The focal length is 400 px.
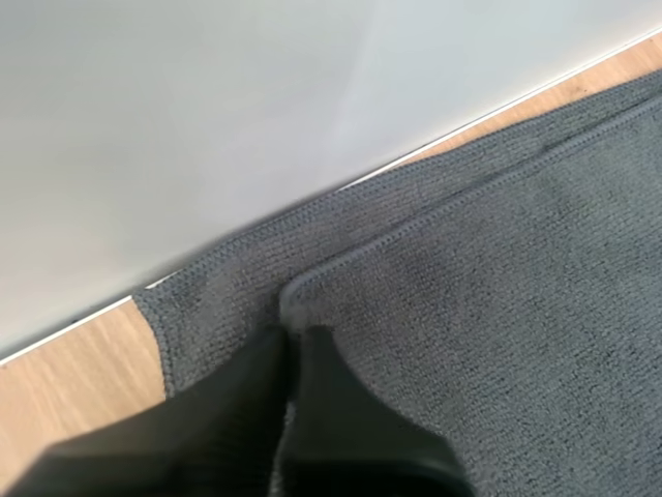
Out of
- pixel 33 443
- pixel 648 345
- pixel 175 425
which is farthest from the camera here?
pixel 648 345

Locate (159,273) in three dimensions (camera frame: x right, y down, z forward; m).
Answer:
(-0.060, 0.009, 0.135)

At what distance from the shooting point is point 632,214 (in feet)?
0.51

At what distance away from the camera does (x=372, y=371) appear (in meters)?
0.13

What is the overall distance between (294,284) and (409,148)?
6.8 cm

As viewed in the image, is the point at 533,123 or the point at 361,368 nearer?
the point at 361,368

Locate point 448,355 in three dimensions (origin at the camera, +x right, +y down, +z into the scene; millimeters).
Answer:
(37, 36, 134)

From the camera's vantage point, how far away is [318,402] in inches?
2.81

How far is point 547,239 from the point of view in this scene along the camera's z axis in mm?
148

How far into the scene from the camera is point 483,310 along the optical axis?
135mm

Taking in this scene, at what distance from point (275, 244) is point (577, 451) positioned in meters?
0.12

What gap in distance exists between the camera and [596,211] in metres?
0.15

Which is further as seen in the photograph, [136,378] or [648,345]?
[648,345]

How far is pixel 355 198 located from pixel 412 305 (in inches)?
1.62

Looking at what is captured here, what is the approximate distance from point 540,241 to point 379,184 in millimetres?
63

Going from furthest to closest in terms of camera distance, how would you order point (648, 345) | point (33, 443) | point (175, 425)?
point (648, 345)
point (33, 443)
point (175, 425)

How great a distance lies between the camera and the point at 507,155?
0.15 m

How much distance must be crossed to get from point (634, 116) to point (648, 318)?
81 millimetres

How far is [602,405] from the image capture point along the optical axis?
0.448ft

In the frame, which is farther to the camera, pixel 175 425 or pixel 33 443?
pixel 33 443

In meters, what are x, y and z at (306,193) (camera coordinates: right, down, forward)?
(-0.012, -0.020, 0.147)

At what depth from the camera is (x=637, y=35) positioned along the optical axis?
0.560ft

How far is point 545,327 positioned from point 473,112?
8.4cm
